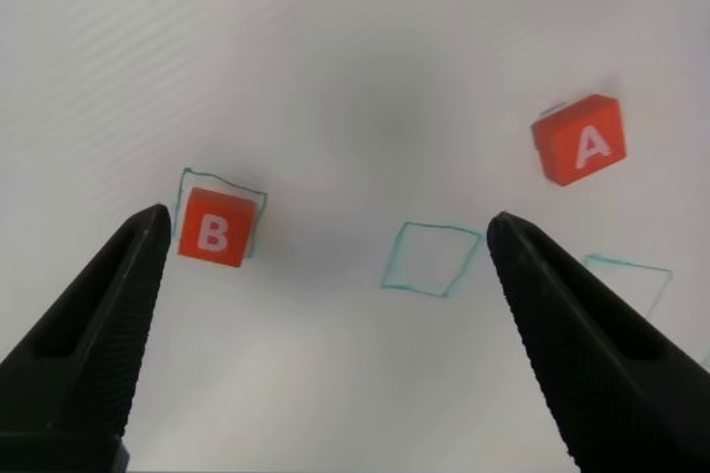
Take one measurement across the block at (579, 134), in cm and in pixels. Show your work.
Actual size ≈ 3.1 cm
Opposite edges: (567, 108), (596, 170)
Size in pixels = sqrt((596 - 567)^2 + (170 - 108)^2) = 68 px
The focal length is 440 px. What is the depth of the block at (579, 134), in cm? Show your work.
Distance = focal length * actual size / size in pixels = 440 * 3.1 / 68 = 20.1 cm
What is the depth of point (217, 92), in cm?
18.3
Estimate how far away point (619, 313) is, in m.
0.091
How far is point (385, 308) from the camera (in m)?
0.241
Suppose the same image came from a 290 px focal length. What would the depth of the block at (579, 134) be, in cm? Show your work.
Distance = focal length * actual size / size in pixels = 290 * 3.1 / 68 = 13.2 cm
